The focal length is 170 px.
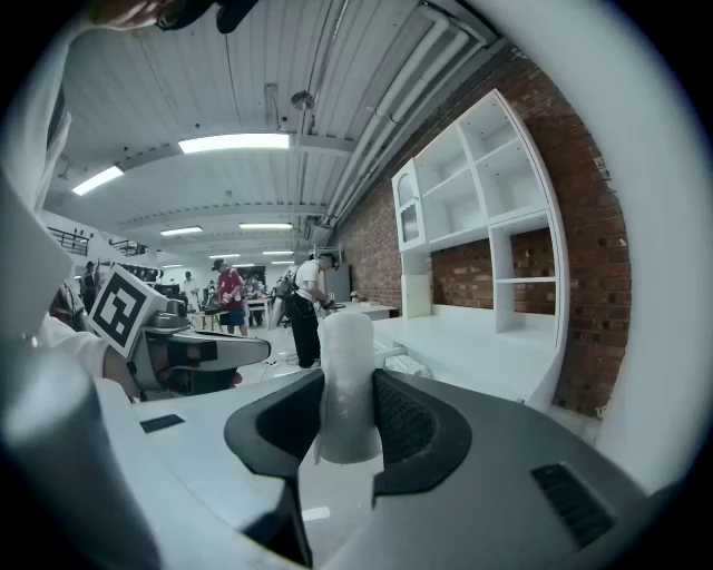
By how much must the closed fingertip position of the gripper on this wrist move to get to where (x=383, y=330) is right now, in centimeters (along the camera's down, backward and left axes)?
(20.1, -85.1, -17.1)

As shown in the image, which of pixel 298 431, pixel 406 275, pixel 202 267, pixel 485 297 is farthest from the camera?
pixel 202 267

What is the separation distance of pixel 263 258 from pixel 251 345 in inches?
187.42

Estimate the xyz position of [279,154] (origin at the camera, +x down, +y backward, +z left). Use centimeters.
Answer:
(-183.2, -185.6, 105.6)

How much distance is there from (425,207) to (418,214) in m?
0.062

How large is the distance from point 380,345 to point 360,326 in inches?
35.59

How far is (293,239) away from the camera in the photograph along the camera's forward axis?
431.6 centimetres

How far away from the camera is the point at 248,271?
4.151m

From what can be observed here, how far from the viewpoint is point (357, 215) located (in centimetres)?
278.2

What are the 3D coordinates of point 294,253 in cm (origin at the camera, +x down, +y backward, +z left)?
(-90.6, -437.5, 165.2)

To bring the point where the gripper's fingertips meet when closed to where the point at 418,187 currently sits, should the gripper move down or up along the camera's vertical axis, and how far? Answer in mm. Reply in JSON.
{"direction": "up", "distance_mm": 720}

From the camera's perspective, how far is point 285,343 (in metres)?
2.844

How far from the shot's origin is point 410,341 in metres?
0.728

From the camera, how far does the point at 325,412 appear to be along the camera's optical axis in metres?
0.093

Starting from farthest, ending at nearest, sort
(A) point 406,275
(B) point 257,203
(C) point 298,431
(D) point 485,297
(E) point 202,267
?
(E) point 202,267
(B) point 257,203
(A) point 406,275
(D) point 485,297
(C) point 298,431

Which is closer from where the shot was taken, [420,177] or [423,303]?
[420,177]

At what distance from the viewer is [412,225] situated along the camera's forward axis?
1.114m

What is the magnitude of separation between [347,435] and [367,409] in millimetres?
22

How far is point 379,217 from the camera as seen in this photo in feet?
7.005

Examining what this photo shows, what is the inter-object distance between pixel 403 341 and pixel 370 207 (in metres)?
2.143

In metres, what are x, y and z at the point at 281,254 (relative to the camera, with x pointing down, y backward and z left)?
(-0.874, -4.303, 2.011)

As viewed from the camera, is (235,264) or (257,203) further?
(235,264)

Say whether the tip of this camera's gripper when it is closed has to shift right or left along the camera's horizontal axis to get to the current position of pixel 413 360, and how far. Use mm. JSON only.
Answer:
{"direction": "right", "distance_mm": 266}

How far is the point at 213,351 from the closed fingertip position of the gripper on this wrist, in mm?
132

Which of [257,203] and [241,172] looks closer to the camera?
[241,172]

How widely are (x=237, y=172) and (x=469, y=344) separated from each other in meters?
3.362

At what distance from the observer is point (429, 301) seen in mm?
1264
